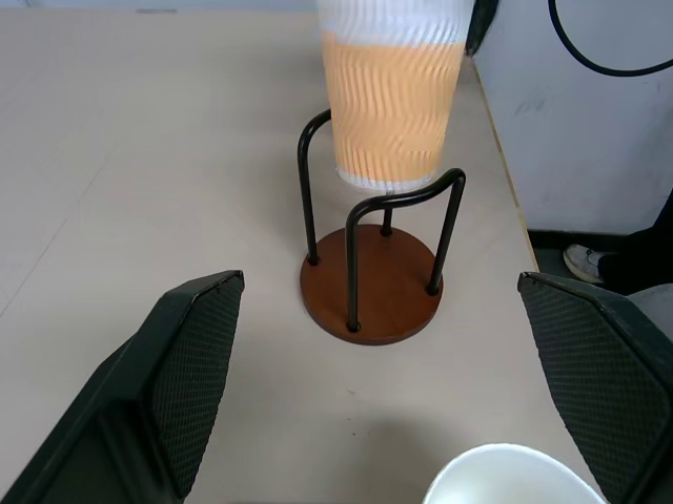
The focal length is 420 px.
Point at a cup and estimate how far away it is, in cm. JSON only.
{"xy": [391, 51], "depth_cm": 16.8}
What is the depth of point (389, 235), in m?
0.32
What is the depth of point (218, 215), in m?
0.35
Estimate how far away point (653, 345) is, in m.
0.07
